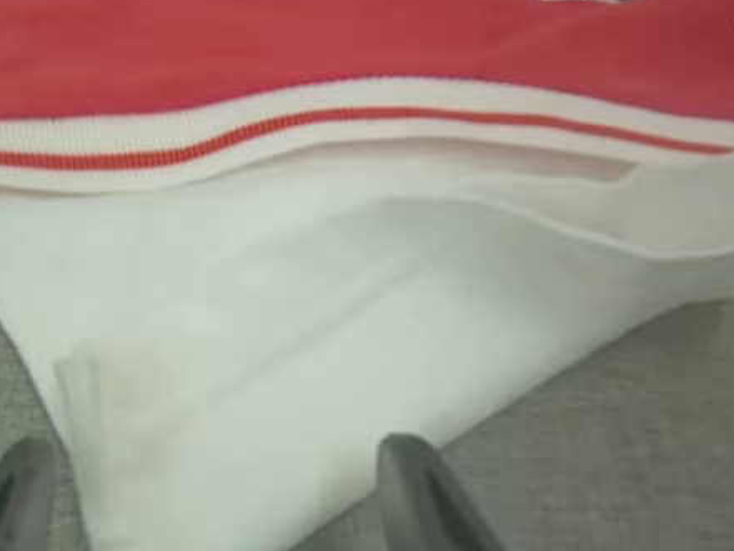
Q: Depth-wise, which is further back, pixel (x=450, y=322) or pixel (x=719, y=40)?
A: pixel (x=719, y=40)
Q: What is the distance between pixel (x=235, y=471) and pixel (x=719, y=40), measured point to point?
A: approx. 14.1 centimetres
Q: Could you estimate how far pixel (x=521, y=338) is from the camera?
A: approx. 14.3 centimetres
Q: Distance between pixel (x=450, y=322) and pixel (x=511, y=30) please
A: approx. 9.1 centimetres
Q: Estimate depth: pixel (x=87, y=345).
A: approx. 11.9 centimetres
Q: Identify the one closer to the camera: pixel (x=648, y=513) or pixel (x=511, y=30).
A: pixel (x=648, y=513)
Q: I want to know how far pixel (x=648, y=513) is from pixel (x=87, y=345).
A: approx. 9.5 centimetres
